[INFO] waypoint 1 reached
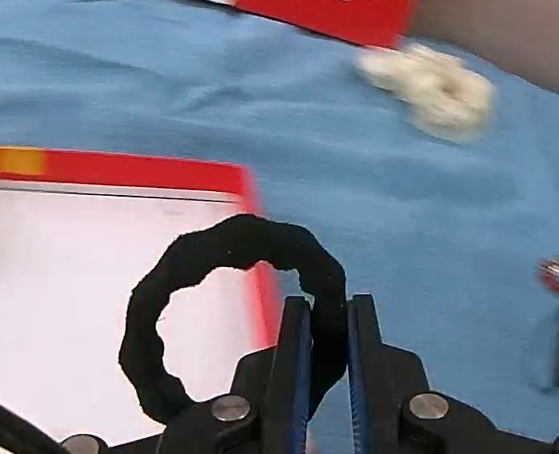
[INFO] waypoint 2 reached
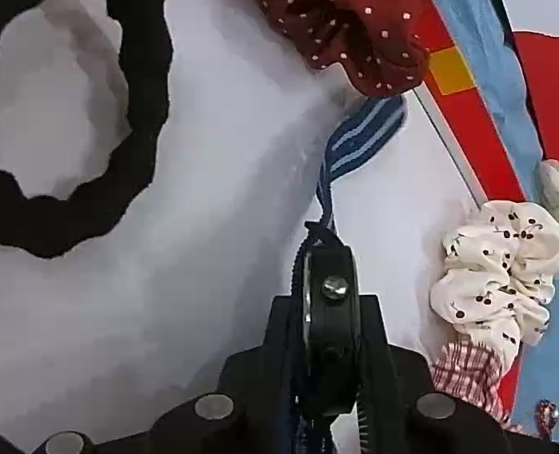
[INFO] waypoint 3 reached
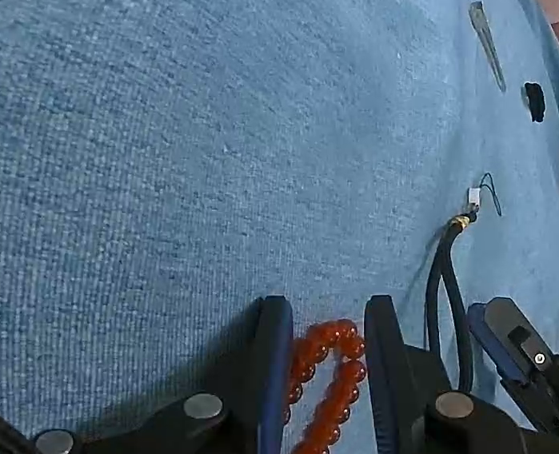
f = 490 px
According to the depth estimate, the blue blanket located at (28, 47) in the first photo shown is 31.5 cm from the camera.
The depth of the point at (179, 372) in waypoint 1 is 21.0 cm.
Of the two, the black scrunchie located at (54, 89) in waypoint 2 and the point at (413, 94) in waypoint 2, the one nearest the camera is the black scrunchie located at (54, 89) in waypoint 2.
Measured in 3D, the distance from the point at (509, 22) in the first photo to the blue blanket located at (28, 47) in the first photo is 52.3 cm.
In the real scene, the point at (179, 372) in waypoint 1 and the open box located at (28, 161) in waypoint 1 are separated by 13.2 cm, point to point.
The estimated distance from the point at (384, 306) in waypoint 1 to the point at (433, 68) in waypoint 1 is 21.6 cm.
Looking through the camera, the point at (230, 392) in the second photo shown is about 8.9 cm away.
